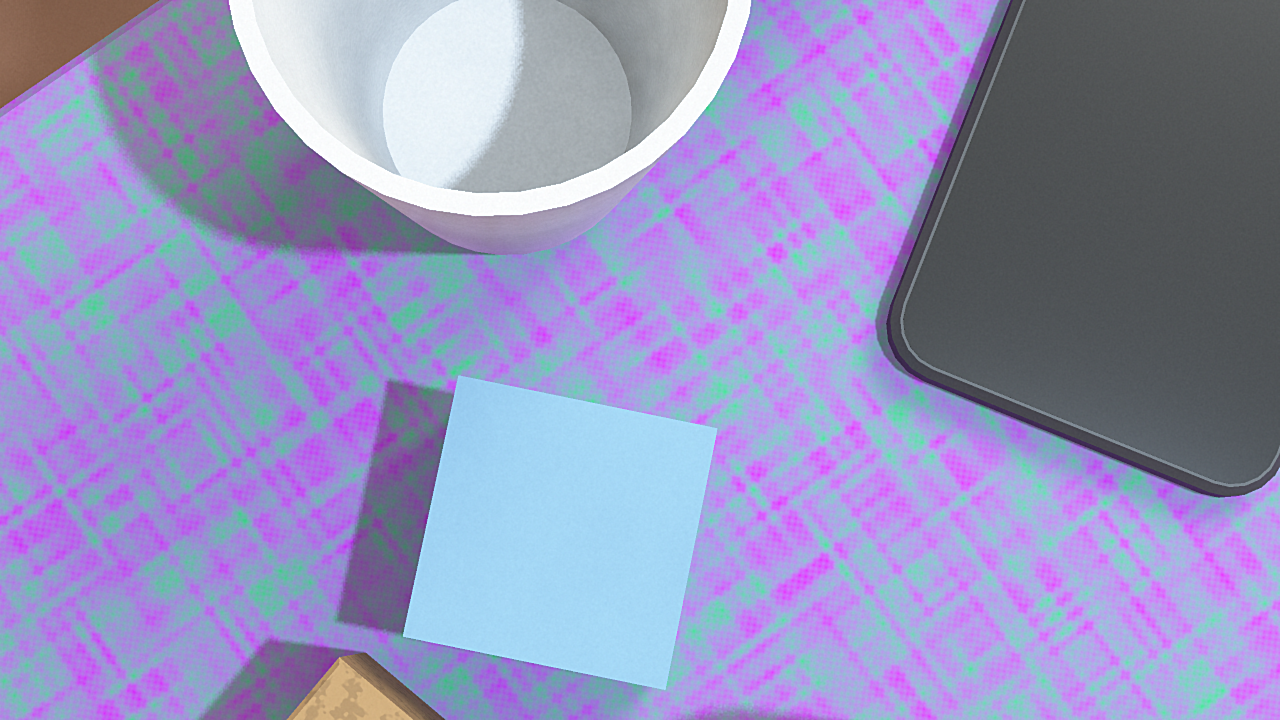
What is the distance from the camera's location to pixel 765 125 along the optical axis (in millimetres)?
402

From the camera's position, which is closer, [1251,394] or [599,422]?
[599,422]

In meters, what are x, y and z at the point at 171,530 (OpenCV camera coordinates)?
(-0.081, 0.029, 0.390)

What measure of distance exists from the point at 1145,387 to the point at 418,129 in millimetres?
134

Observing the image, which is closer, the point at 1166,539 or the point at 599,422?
the point at 599,422

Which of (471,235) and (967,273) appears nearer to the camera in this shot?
(471,235)

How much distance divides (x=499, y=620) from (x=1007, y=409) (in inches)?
3.94

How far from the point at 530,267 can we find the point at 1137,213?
107 mm

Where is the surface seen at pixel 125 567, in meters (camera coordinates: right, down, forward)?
(-0.089, 0.036, 0.389)

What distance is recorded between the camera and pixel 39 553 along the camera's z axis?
0.389 meters

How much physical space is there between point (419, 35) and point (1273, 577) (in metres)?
0.178

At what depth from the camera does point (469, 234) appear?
0.345 metres

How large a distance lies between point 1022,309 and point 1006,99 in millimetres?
37

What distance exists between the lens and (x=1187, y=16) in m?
0.398

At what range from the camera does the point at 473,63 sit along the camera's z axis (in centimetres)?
39.7

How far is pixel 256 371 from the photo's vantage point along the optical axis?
393 millimetres

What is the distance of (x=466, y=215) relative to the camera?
30.0cm

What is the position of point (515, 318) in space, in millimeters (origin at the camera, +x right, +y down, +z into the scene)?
(-22, -7, 396)

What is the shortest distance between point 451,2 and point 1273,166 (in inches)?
5.79

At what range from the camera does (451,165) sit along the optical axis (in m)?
0.395

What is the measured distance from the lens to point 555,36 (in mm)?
398
